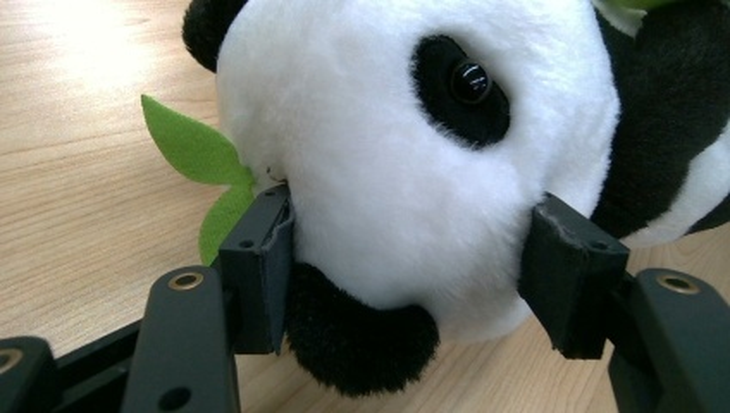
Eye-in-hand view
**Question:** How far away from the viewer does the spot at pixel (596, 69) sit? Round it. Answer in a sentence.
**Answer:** The image puts the spot at pixel (596, 69) at a depth of 3 inches.

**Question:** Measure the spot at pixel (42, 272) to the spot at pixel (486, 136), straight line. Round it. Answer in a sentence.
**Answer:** The Euclidean distance from the spot at pixel (42, 272) to the spot at pixel (486, 136) measures 5 inches.

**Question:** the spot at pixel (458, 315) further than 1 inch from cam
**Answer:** yep

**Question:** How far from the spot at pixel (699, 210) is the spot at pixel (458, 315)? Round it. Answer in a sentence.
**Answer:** The direct distance between the spot at pixel (458, 315) and the spot at pixel (699, 210) works out to 3 inches.

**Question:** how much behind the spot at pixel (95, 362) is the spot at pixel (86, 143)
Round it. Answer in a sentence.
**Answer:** The distance from the camera to the spot at pixel (86, 143) minus the distance to the spot at pixel (95, 362) comes out to 3 inches.

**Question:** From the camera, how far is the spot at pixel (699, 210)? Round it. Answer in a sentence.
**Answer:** Measured from the camera, the spot at pixel (699, 210) is 4 inches away.

